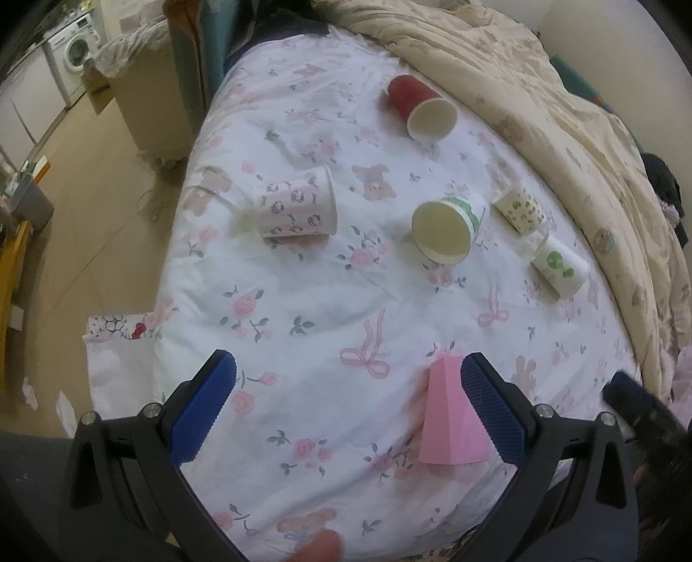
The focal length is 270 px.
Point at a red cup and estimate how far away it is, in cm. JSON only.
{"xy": [428, 116], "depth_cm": 33.4}
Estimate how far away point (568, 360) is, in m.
0.273
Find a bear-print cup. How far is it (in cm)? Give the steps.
Location: (296, 205)
Edges: (255, 208), (335, 199)
Size in pixels = √((335 − 255)² + (208 − 199)²) = 81 px
Real size ≈ 6.9 cm
Depth = focal length × real size / size in pixels = 270 × 6.9 / 81 = 23.0 cm
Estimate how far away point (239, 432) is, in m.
0.173
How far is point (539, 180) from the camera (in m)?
0.394
